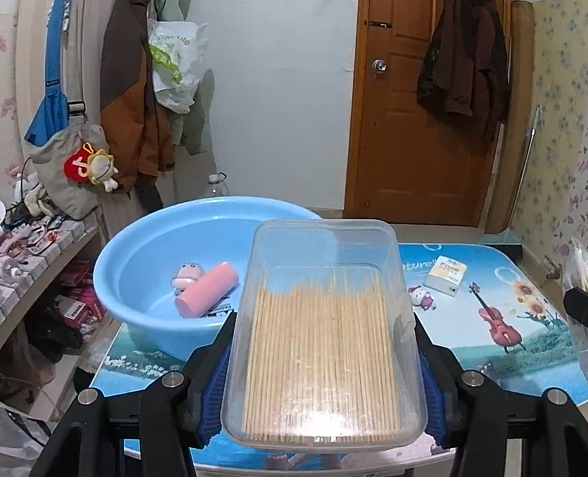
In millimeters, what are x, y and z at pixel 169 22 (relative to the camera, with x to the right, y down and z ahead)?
(-521, -852, 930)

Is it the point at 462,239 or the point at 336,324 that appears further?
the point at 462,239

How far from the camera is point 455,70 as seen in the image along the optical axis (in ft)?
3.733

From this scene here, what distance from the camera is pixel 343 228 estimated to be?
139 millimetres

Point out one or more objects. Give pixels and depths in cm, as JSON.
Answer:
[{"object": "pink cylinder", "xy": [206, 289], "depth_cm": 34.6}, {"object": "blue basin", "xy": [139, 270], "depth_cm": 33.1}, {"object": "small pink toy", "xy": [186, 275], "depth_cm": 36.7}, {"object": "yellow-white box", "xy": [446, 274], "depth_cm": 37.7}, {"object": "small figurine", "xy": [422, 298], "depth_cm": 37.0}]

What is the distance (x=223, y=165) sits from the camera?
1634 mm

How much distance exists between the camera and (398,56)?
1.296m

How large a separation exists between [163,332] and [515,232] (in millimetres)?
1835

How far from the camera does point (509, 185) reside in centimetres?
138.2

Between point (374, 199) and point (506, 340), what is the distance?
57.64 inches

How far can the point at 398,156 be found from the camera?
156.2 centimetres

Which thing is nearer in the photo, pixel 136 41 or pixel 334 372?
pixel 334 372

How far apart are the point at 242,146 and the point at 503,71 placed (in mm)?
1437

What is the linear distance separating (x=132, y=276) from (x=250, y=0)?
1499 mm

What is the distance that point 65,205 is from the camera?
0.813 meters

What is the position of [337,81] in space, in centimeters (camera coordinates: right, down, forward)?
(20.6, -79.3, 139.2)

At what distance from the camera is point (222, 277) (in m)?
0.367

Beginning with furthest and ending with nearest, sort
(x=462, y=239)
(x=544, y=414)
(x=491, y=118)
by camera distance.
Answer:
(x=462, y=239) → (x=491, y=118) → (x=544, y=414)
